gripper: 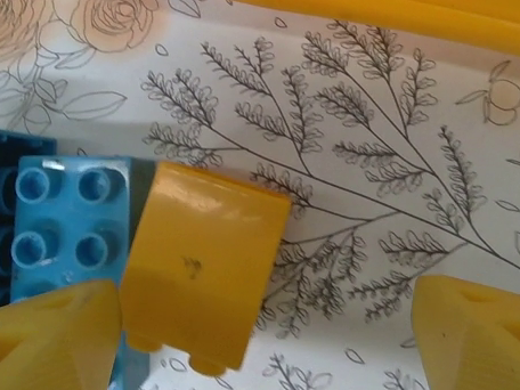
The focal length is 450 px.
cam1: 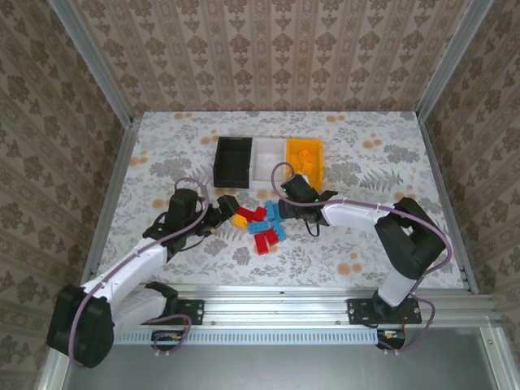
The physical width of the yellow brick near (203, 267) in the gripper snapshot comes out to three centimetres.
